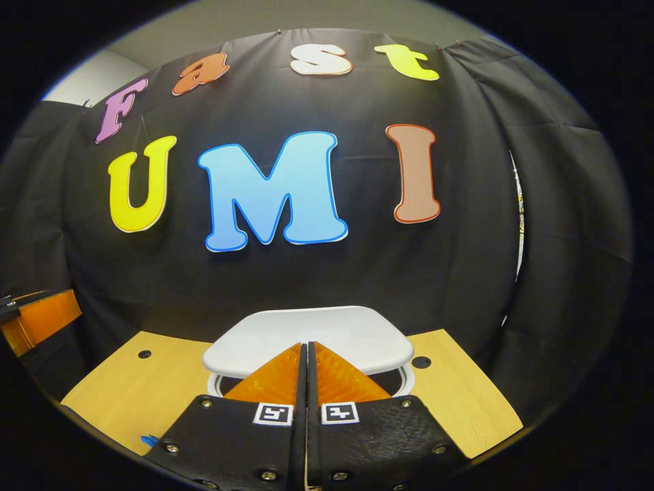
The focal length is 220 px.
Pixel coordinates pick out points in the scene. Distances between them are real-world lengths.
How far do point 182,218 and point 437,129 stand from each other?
28.80 inches

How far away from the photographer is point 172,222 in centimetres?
45.5

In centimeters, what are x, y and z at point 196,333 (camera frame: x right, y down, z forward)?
(-39.1, 30.3, 52.6)

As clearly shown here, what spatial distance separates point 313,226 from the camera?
472 mm

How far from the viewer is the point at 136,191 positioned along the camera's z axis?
16.55 inches

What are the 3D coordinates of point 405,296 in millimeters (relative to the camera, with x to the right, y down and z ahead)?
(215, 154, 553)

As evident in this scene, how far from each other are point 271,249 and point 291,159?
239 millimetres

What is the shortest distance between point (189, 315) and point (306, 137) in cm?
62.4

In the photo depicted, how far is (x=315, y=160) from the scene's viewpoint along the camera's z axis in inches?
17.74

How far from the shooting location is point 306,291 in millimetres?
518

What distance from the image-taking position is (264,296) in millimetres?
512

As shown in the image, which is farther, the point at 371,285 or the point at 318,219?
the point at 371,285

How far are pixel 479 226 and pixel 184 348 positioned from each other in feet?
3.155

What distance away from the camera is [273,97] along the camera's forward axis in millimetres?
424

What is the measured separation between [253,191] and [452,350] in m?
0.696

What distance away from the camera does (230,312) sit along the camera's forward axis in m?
0.515

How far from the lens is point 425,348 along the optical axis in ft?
1.672

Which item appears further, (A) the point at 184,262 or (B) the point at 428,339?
(B) the point at 428,339

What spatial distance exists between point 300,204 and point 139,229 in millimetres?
450

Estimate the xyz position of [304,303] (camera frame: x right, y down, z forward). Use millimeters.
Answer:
(-54, 163, 524)

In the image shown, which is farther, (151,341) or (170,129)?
(151,341)
